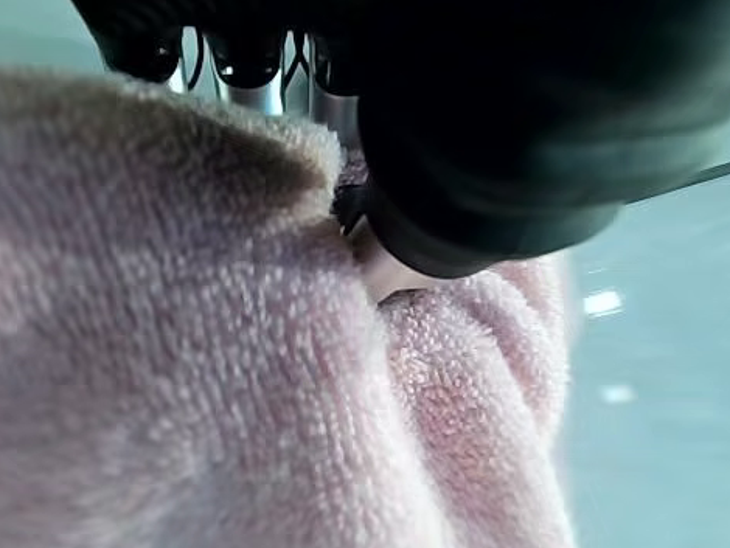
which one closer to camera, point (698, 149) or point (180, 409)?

point (698, 149)

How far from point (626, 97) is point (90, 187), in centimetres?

about 8.7 cm

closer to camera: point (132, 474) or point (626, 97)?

point (626, 97)

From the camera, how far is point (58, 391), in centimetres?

about 9.1 cm

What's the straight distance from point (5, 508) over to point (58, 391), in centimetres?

about 3.3 cm

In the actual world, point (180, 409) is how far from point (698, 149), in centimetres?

about 9.5 cm

